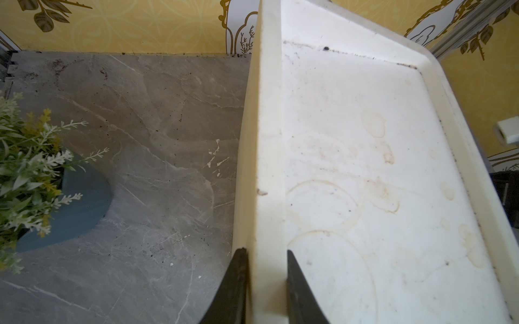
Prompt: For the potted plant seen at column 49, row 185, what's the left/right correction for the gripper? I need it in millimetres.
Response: left 203 mm

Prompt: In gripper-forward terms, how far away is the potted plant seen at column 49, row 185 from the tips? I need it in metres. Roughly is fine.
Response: 0.08 m

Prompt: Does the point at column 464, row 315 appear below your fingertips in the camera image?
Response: yes

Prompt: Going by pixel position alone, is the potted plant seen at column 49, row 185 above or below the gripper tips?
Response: above

